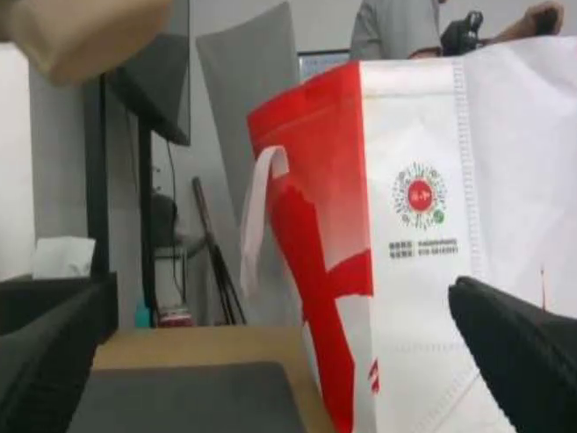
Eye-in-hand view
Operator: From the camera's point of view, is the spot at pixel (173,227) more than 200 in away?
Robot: no
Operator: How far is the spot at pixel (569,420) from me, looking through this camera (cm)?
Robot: 8.6 cm
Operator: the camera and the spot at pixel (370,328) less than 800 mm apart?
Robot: yes
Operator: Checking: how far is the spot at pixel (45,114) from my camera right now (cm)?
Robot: 91.6 cm
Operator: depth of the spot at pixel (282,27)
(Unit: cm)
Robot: 166.1 cm
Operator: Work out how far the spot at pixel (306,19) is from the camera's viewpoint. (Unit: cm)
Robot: 289.8 cm
